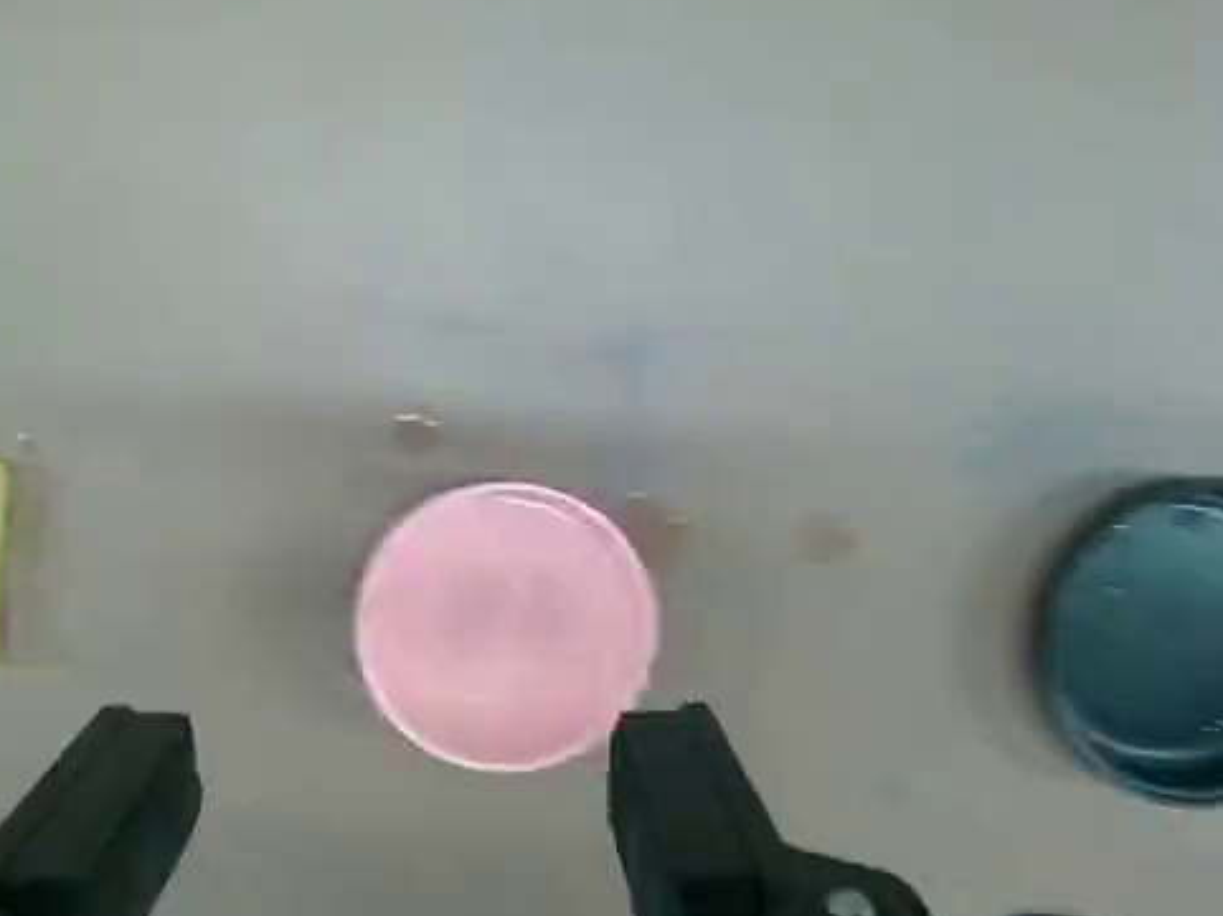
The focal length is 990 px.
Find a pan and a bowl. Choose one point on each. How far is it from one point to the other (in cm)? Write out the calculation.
Pan: at (1178, 638), depth ≈ 49.7 cm
Bowl: at (503, 622), depth ≈ 47.7 cm
Gap in the image plane ≈ 34.6 cm
Depth gap = 49.7 − 47.7 = 2.0 cm
Distance = √(gap in the image plane² + depth gap²) = √(34.6² + 2.0²) = 34.7 cm
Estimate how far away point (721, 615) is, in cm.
49.9
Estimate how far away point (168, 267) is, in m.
0.480
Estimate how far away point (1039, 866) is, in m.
0.513
